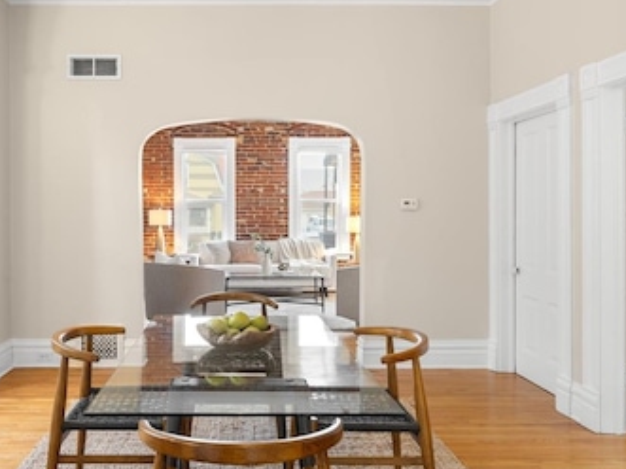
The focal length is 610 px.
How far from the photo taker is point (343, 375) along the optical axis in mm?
2151

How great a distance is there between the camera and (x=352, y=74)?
16.2 feet

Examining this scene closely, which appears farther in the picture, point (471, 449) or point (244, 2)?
point (244, 2)

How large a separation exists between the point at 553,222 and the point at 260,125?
19.8 ft

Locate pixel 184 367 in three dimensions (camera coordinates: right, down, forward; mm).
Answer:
(-465, 476, 2158)

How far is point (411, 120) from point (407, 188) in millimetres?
545

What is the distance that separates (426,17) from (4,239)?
3.76 m

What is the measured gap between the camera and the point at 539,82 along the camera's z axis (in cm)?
428

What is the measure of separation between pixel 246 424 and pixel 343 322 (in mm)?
1119

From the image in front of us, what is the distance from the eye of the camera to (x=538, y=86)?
428 centimetres

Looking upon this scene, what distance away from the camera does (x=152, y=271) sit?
4730 mm

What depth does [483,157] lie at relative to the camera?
198 inches

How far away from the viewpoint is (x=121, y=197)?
4.74 metres

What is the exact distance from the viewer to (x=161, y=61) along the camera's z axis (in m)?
4.76

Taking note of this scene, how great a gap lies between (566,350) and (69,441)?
3.04 m

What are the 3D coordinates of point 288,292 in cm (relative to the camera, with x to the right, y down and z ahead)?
(-35, 75, 802)

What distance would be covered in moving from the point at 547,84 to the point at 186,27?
2.68 m

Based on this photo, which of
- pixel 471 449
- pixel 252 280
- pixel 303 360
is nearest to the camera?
pixel 303 360

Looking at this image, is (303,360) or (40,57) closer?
(303,360)

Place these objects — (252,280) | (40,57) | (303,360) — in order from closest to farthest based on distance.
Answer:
(303,360) < (40,57) < (252,280)

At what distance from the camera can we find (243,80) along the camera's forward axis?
15.9 ft

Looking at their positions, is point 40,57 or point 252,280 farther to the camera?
point 252,280

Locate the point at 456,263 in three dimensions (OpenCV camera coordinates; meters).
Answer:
(1.12, 0.23, 5.04)
